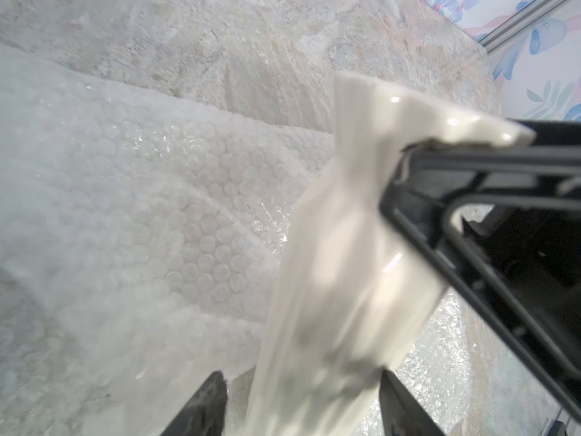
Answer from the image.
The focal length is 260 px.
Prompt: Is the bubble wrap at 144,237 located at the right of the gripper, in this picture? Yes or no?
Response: No

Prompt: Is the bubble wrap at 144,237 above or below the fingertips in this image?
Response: Above

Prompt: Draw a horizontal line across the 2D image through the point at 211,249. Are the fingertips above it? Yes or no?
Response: No

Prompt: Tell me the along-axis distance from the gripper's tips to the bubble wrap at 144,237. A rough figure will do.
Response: 8 centimetres

